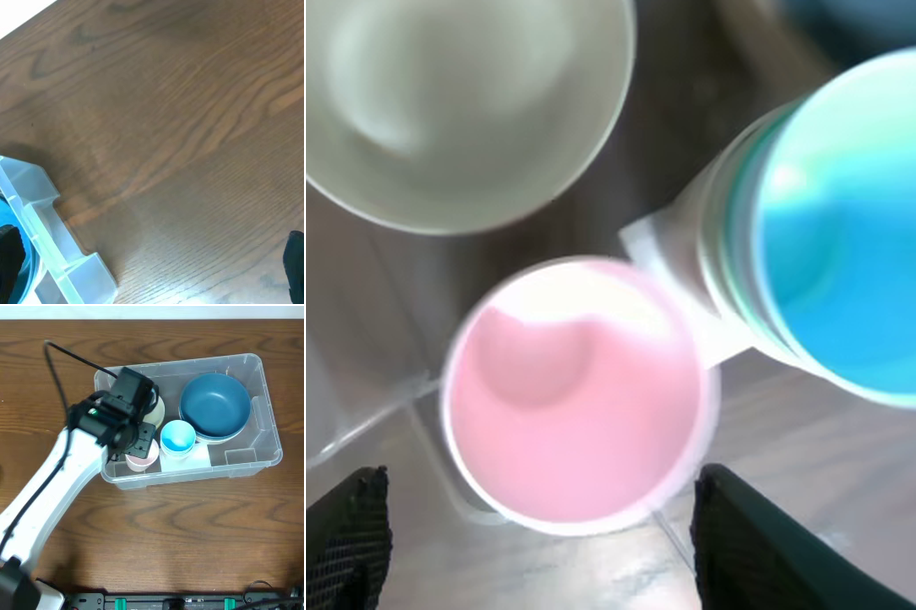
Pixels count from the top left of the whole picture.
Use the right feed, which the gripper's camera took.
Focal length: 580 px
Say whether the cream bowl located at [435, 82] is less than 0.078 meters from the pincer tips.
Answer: Nope
